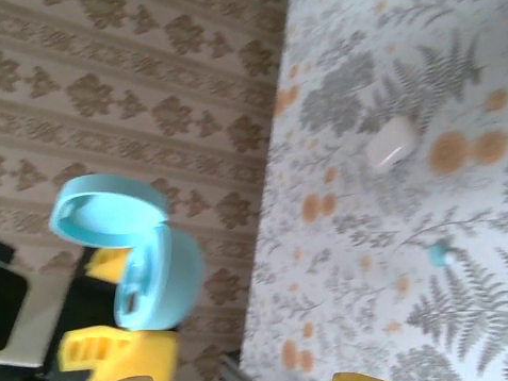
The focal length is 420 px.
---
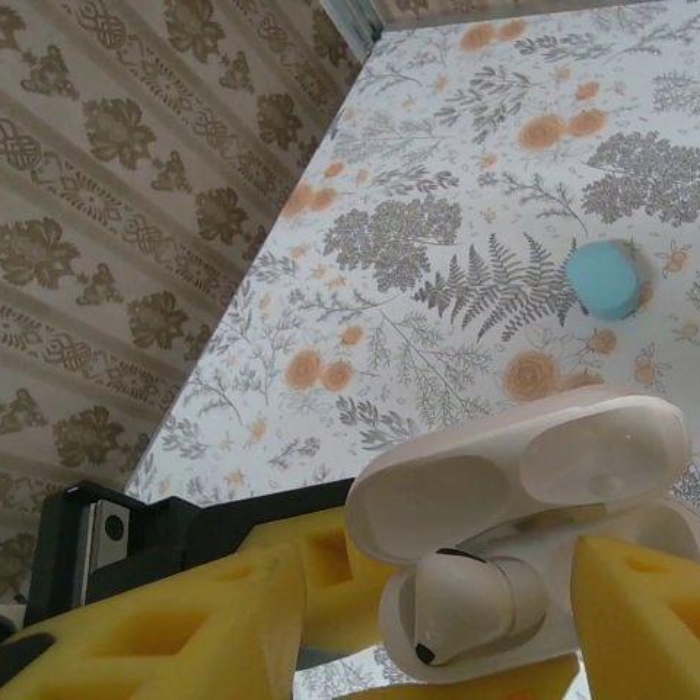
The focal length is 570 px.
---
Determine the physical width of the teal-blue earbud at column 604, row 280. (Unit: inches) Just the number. 1.7
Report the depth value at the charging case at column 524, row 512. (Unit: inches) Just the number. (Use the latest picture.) 3.8
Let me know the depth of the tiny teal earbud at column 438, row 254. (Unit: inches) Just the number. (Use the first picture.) 14.7
